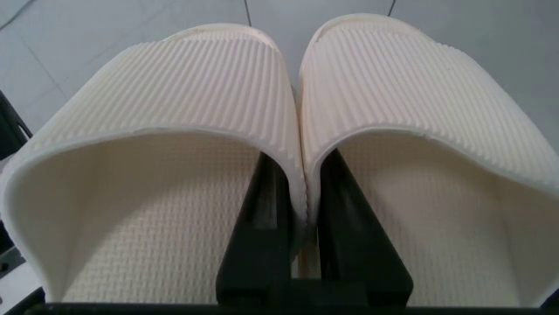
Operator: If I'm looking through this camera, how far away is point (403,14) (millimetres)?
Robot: It's roughly 387 mm from the lens.
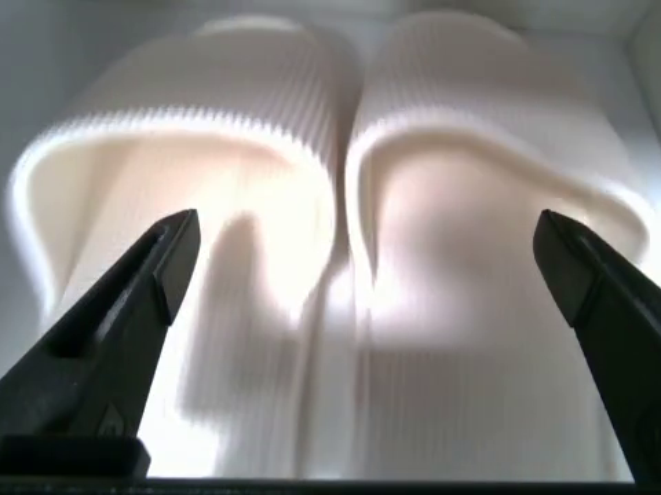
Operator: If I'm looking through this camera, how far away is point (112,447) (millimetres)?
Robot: It's roughly 60 mm from the lens.
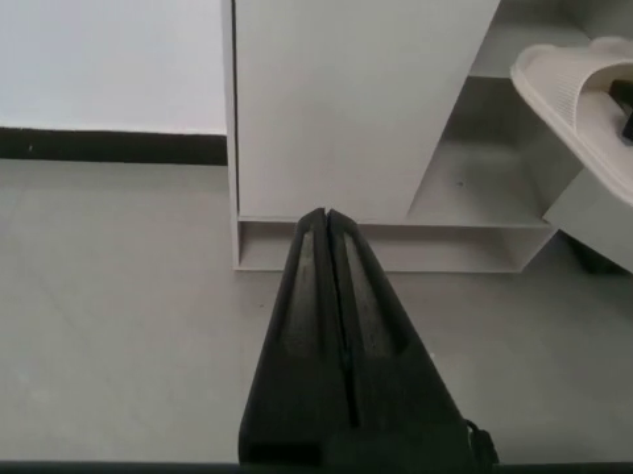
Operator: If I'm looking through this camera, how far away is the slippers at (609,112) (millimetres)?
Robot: It's roughly 374 mm from the lens.
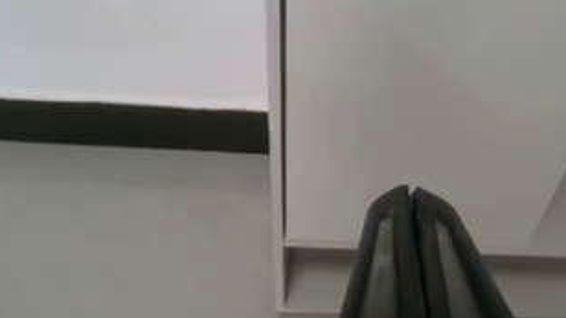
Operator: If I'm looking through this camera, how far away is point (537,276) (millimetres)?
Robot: It's roughly 652 mm from the lens.
